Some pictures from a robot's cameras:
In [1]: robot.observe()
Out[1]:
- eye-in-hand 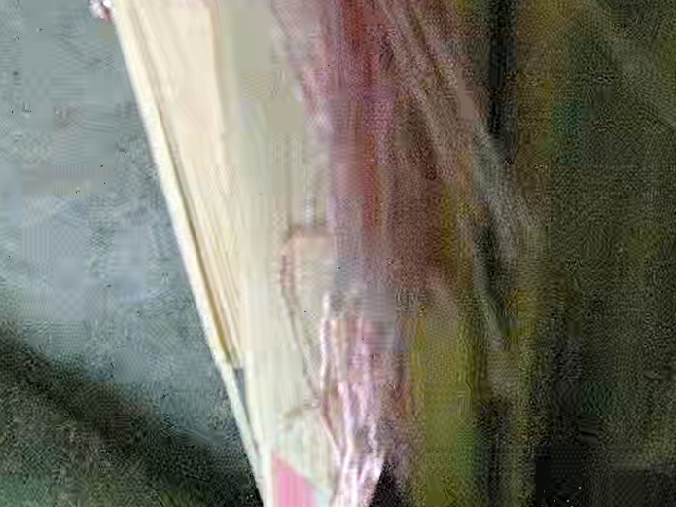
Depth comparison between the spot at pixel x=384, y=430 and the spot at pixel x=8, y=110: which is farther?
the spot at pixel x=8, y=110
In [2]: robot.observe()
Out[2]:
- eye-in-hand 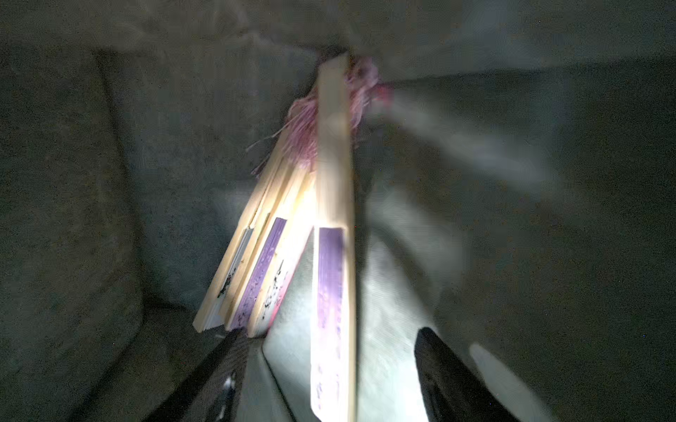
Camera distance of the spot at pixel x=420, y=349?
3.6 inches
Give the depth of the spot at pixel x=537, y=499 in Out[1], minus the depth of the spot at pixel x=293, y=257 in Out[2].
-4.1 inches
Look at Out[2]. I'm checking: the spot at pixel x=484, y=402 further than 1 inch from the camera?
yes
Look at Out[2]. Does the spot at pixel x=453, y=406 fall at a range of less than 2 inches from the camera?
no
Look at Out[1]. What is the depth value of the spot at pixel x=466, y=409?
3.2 inches
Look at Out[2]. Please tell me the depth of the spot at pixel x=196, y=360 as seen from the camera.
8.0 inches
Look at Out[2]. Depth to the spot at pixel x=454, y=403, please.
2.7 inches
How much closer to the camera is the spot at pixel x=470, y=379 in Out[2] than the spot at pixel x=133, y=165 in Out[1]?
3.1 inches
